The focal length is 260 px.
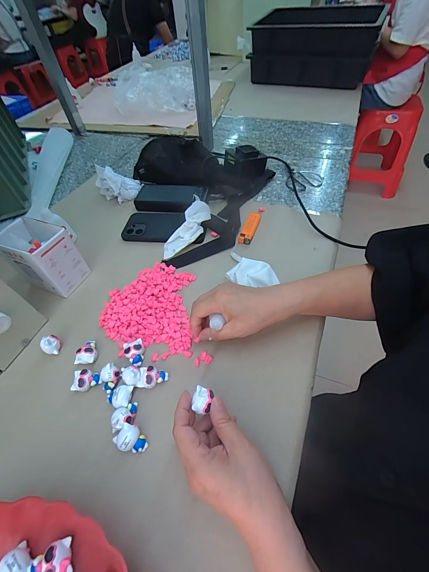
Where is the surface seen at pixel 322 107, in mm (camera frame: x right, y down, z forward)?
(423, -703, 1003)

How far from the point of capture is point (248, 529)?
200 mm

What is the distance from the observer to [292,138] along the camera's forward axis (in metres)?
0.749

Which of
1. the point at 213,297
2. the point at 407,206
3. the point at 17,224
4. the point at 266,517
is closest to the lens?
the point at 266,517

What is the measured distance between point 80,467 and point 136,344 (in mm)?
140

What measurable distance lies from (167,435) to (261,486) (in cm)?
12.1

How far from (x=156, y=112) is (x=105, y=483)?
3.444 ft

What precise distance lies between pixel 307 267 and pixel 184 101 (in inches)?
34.04

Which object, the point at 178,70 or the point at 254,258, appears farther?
the point at 178,70

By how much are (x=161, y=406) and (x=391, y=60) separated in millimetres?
1897

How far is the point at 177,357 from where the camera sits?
343 millimetres

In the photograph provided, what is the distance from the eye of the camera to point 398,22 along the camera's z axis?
46.48 inches

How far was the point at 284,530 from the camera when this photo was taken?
0.201 meters

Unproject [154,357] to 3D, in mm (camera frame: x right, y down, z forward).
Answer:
(-82, 96, 345)

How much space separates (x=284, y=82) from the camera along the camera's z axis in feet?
3.403

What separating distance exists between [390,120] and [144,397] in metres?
1.926

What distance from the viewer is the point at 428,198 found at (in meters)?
1.630

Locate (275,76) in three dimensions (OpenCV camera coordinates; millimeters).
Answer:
(242, -833, 1013)

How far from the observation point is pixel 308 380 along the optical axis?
31.4 centimetres

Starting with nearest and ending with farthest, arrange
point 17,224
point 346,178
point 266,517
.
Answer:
point 266,517 → point 17,224 → point 346,178

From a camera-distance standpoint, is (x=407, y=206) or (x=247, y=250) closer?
(x=247, y=250)

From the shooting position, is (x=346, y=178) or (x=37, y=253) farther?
(x=346, y=178)

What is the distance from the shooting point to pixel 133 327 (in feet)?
1.204
